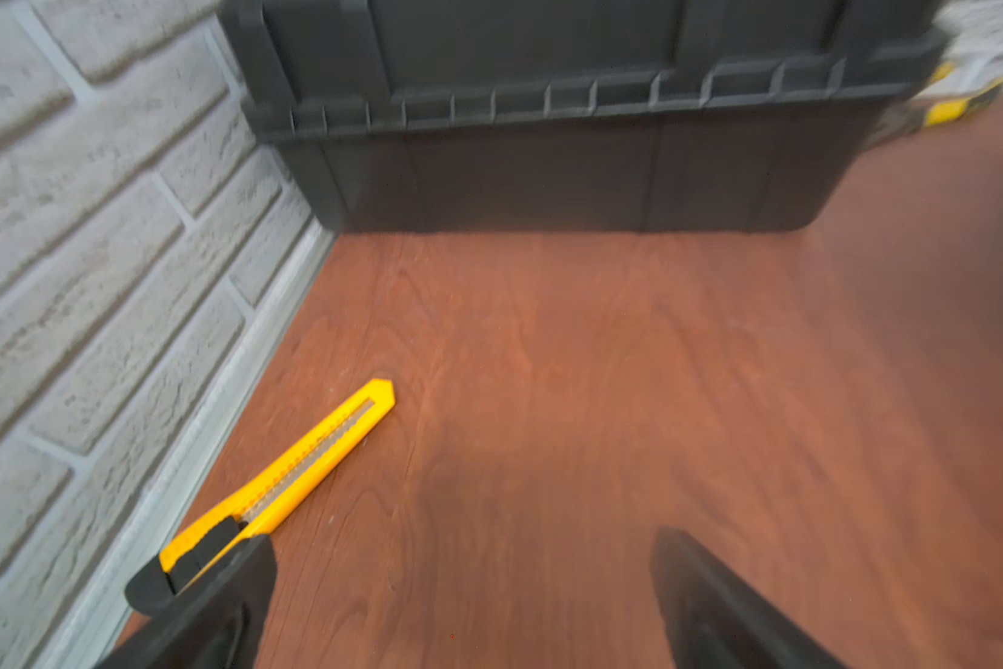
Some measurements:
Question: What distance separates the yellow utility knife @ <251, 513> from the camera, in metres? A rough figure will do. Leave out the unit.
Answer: 0.23

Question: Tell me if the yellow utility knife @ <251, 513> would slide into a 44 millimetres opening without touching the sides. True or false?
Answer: true

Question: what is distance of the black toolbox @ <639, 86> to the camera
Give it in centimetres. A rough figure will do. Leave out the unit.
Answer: 23

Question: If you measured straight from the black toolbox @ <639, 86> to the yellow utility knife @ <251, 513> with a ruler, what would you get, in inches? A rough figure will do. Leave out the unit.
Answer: 12

